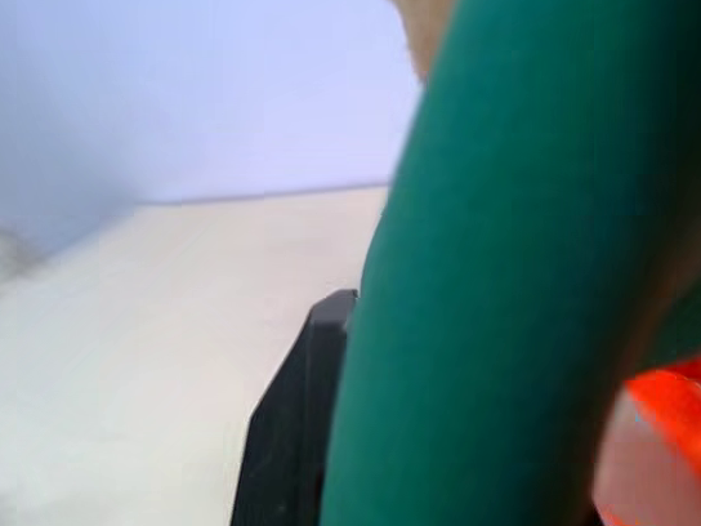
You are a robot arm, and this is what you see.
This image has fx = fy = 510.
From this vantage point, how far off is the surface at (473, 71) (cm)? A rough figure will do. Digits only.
5
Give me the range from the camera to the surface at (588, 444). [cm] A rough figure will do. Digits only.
6
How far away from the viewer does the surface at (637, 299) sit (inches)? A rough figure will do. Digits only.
2
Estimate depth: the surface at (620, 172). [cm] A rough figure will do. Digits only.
5
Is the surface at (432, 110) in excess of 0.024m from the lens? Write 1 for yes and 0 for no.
1
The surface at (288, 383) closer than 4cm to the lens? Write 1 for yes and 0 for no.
0
